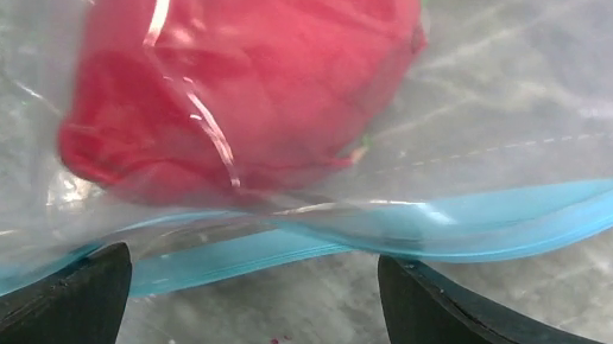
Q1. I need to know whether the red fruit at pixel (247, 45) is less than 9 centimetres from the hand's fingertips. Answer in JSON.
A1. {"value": true}

